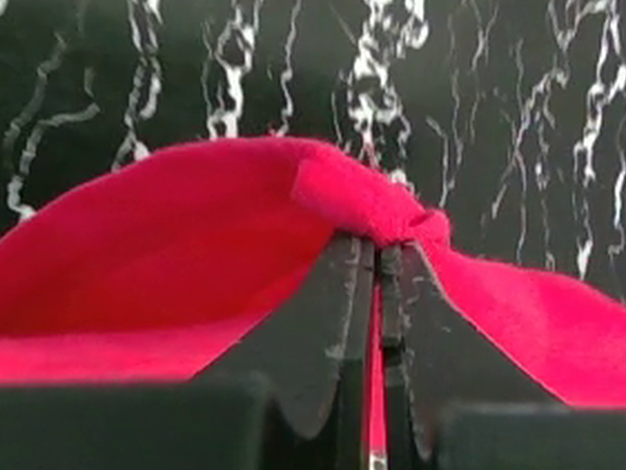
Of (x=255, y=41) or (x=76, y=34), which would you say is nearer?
(x=76, y=34)

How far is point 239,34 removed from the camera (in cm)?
55.1

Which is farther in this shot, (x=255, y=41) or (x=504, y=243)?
(x=504, y=243)

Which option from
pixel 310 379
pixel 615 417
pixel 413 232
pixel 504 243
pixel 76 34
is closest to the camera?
pixel 615 417

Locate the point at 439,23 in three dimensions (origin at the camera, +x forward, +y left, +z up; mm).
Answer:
(627, -94, 157)

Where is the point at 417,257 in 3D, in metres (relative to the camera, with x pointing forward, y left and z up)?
(0.123, -0.015, -0.003)

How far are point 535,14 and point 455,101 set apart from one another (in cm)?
11.5

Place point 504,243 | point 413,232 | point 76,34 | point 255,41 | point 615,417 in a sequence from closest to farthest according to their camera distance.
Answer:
point 615,417 → point 413,232 → point 76,34 → point 255,41 → point 504,243

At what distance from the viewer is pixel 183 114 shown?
1.752ft

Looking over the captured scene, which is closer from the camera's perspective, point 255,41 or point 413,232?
point 413,232

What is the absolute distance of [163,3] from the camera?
528mm

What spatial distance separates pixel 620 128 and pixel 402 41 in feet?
0.758

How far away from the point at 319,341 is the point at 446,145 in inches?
21.73

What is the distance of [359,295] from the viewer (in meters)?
0.107

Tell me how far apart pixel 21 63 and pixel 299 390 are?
45.4cm

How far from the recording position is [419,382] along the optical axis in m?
0.080

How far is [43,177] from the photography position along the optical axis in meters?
0.496

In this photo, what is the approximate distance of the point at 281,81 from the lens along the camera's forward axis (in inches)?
22.26

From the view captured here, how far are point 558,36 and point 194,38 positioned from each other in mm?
314

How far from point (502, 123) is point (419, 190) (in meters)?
0.095

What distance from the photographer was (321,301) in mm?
105

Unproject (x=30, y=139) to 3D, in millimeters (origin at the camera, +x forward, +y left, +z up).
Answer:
(492, 156, 54)

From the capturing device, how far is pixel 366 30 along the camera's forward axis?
0.597 meters
